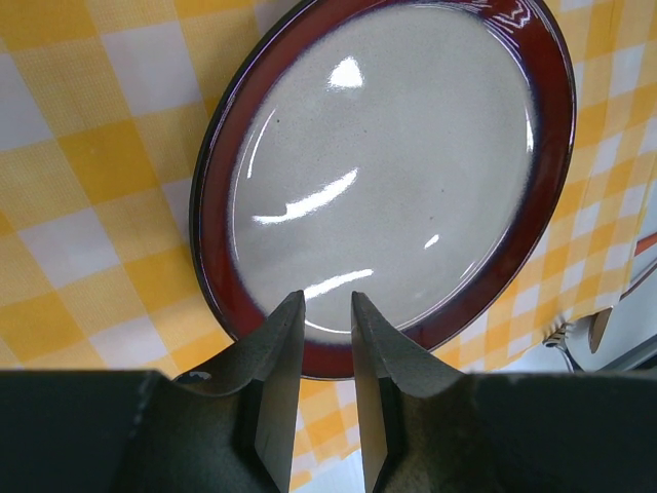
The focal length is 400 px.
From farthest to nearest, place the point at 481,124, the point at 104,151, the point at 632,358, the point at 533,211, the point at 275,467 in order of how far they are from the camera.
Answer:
the point at 632,358, the point at 533,211, the point at 481,124, the point at 104,151, the point at 275,467

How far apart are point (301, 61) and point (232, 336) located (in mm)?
115

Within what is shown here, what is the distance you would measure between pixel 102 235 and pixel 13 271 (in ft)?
0.10

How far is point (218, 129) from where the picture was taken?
0.435ft

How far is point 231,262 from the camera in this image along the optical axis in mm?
171

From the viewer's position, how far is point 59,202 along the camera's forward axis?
0.460 feet

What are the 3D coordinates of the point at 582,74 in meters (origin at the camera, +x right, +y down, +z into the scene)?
(0.138, -0.098, 0.218)

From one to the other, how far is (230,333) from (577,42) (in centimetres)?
22.6

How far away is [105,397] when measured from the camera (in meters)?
0.03

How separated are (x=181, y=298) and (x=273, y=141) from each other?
3.16 inches

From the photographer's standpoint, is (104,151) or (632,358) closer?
(104,151)

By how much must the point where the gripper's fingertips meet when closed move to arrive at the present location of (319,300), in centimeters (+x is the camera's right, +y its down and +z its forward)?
(-0.4, 0.7, 5.8)

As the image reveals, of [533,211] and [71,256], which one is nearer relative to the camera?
[71,256]

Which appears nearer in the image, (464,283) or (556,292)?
(464,283)

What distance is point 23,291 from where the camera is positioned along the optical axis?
0.487 feet

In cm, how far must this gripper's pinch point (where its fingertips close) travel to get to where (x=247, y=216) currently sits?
4.9

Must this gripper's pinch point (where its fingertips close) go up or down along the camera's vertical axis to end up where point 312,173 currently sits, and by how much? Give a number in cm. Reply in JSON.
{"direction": "up", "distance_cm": 5.1}

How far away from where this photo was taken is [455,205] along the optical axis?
0.707 ft

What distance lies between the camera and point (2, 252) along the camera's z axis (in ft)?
0.46

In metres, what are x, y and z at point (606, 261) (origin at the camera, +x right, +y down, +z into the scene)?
(0.228, 0.007, 0.331)

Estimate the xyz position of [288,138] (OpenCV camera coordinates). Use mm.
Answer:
(-17, -45, 158)

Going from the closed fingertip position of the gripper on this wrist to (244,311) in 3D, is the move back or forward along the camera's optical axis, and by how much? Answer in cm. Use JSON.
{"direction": "forward", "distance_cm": 3.2}

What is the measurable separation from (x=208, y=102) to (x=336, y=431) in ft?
0.74

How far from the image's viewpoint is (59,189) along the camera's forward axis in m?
0.14

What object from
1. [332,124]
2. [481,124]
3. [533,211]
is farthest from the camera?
[533,211]

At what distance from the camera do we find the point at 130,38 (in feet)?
0.42

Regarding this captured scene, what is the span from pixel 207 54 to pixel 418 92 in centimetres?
8.8
